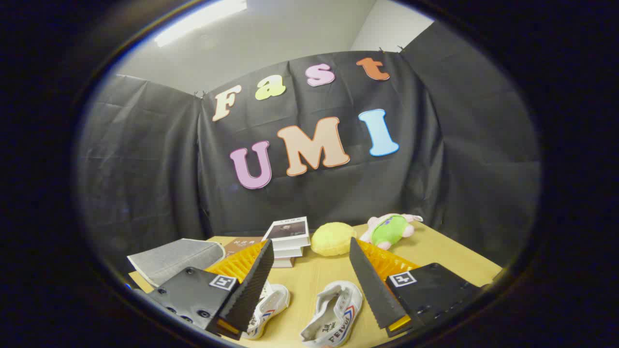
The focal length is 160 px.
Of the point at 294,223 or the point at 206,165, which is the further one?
the point at 206,165

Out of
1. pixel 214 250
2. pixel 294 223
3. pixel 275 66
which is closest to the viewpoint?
pixel 214 250

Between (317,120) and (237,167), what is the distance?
24.79 inches

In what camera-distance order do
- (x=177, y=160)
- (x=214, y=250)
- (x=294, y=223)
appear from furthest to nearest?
(x=177, y=160)
(x=294, y=223)
(x=214, y=250)

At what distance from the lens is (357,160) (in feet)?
2.78

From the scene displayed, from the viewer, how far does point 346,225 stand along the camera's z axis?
51.8 cm

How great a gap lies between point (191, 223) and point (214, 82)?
4.808ft

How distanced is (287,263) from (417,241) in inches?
17.22

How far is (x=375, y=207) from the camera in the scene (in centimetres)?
81.8

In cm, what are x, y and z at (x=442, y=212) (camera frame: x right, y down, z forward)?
(80.3, 22.9, 72.4)

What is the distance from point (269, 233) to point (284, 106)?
860 millimetres

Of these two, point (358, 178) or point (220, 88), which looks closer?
point (358, 178)

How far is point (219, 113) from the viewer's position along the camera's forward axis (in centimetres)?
100.6

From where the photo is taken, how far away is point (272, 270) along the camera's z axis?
1.433 feet

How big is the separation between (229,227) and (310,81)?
1306 mm

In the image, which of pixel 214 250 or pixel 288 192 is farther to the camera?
pixel 288 192

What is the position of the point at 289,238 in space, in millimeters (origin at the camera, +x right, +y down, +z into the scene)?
(-77, 212, 473)

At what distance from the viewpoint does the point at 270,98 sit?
36.88 inches

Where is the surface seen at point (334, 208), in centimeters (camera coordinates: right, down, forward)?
(11.9, 18.5, 88.6)

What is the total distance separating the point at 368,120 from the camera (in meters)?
0.82

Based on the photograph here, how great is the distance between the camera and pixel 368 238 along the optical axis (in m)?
0.48

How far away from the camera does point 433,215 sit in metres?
0.73

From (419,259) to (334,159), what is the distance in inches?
27.66
